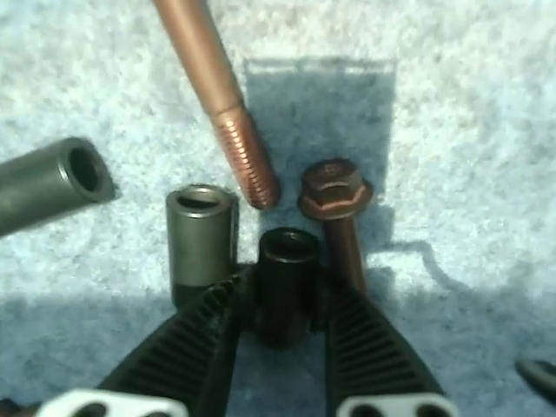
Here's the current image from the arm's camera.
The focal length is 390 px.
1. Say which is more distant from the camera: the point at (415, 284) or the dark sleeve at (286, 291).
point at (415, 284)
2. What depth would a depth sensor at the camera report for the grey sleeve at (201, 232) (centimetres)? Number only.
10.1
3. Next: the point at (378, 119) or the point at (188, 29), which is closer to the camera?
point at (188, 29)
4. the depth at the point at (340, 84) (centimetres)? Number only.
9.8
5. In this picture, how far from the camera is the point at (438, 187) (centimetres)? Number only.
11.3
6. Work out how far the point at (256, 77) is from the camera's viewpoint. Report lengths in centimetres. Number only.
9.7
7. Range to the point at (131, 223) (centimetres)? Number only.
11.6
